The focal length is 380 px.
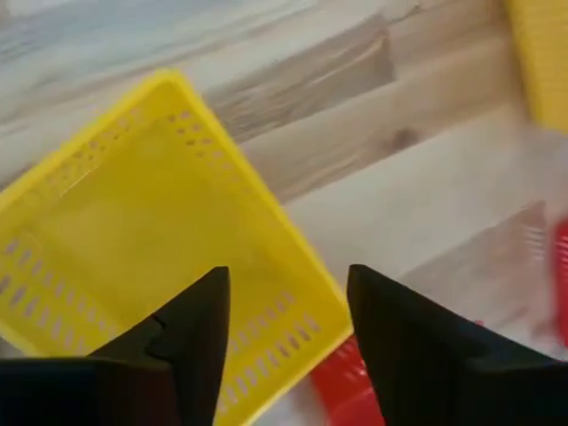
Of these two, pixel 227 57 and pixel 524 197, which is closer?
pixel 227 57

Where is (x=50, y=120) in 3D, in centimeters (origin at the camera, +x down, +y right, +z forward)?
(-4.3, -10.8, 16.8)

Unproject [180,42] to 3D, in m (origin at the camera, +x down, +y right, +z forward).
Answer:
(-0.083, -0.051, 0.183)

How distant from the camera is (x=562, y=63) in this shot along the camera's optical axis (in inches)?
9.79

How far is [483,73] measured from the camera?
26.3 centimetres

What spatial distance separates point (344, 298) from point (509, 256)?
0.666 feet

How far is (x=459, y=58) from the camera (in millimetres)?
252

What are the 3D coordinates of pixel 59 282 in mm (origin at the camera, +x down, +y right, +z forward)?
(35, -112, 181)

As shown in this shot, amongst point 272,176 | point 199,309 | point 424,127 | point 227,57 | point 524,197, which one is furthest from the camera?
point 524,197

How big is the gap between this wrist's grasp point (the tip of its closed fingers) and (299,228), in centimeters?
12.7

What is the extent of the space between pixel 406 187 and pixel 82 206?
0.645 feet

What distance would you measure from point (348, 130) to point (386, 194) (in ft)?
0.170

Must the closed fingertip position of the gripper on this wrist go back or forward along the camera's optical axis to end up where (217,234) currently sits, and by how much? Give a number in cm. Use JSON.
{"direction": "forward", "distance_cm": 10.2}

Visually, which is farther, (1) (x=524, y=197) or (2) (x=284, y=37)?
(1) (x=524, y=197)

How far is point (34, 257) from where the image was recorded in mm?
175

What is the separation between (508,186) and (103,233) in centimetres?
28.3

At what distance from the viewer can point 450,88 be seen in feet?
0.835

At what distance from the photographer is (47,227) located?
175 millimetres

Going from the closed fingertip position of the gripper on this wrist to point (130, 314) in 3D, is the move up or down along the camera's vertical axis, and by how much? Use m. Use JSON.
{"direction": "down", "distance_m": 0.035}

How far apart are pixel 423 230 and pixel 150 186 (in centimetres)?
18.6

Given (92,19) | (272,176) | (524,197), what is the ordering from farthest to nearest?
(524,197) → (272,176) → (92,19)

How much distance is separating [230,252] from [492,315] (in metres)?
0.241

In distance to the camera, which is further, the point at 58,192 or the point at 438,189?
the point at 438,189

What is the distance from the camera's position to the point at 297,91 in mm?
213

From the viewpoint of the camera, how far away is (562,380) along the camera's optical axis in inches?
1.67

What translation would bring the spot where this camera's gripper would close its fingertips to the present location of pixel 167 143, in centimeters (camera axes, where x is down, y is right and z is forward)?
(-5.5, -6.0, 8.0)

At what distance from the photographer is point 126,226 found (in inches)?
7.50
